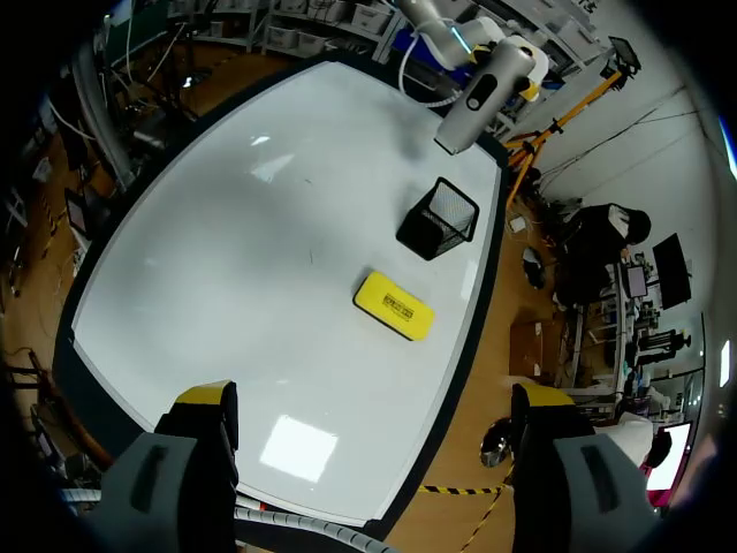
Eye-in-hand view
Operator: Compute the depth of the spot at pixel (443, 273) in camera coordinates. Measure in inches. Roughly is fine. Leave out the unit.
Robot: 15
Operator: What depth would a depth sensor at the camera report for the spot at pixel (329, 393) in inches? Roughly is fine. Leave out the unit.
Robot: 11
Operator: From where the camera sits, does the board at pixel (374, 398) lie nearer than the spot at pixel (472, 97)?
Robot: no
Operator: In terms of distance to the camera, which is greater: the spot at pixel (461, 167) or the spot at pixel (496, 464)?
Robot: spot at pixel (496, 464)
